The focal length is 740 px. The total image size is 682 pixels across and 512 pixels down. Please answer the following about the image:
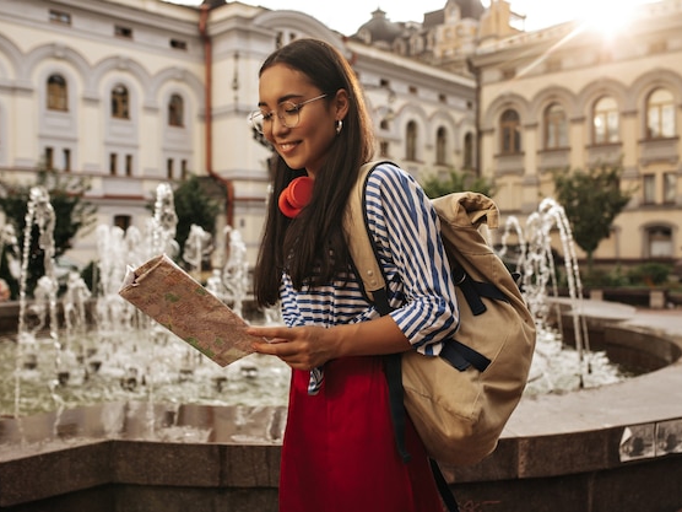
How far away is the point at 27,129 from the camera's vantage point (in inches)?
974

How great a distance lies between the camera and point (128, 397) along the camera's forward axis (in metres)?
6.16

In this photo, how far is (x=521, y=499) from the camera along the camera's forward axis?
303 cm

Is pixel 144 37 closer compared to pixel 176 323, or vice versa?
pixel 176 323

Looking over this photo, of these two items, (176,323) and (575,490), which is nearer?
(176,323)

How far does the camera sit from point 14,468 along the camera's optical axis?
8.88 feet

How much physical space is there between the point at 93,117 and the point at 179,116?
3486 millimetres

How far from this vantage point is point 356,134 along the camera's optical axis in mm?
1713

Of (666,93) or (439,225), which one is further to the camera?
(666,93)

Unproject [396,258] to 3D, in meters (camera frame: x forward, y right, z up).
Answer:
(1.55, 0.12, -0.01)

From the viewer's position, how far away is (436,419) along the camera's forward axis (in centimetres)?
154

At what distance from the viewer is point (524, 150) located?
31.8m

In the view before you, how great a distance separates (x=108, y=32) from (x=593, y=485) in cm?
2668

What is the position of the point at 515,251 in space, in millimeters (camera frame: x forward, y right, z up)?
(24826, 5856, 165)

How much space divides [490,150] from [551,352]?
26.2 m

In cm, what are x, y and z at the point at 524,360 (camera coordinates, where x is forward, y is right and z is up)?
(158, 39, -22)

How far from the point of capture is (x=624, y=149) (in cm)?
2900

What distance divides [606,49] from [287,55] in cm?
3034

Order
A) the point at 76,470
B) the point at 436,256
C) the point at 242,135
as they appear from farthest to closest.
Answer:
the point at 242,135
the point at 76,470
the point at 436,256

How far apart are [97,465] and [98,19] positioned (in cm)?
2610

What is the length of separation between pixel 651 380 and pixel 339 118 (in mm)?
3268

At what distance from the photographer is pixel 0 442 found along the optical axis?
9.54 ft

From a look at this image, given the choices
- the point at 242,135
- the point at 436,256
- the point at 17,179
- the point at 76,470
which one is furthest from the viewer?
the point at 242,135
